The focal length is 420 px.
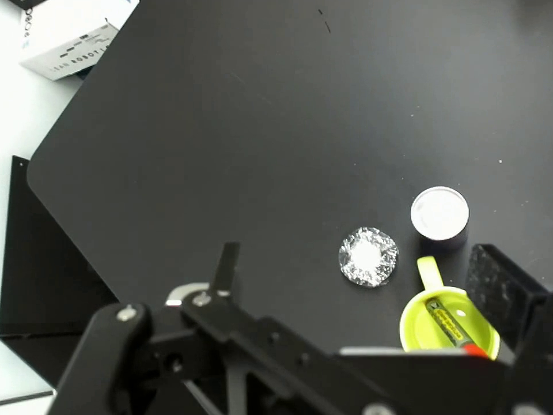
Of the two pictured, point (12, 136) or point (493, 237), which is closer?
point (493, 237)

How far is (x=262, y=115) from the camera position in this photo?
64.4 centimetres

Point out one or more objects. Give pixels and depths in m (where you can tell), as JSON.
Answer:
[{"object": "cup", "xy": [414, 328]}, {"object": "pen", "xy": [449, 323], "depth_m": 0.433}]

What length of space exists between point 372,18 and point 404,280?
14.59 inches

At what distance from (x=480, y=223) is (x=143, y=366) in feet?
1.55

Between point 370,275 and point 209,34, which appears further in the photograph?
point 209,34

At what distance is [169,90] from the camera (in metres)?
0.73

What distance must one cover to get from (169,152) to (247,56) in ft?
0.66

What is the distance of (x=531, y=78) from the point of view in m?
0.50

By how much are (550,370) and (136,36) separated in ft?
2.80

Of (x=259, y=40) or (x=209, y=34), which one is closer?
(x=259, y=40)

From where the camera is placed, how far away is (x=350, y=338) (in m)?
0.52

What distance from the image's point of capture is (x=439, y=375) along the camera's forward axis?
0.292 feet

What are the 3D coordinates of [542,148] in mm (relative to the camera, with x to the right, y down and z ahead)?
(304, -68, 483)

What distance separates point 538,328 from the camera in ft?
0.31

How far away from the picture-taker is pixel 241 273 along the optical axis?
0.60m

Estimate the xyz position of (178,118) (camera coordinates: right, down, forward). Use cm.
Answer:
(-16.5, -14.9, 71.0)

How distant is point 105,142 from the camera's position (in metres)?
0.77
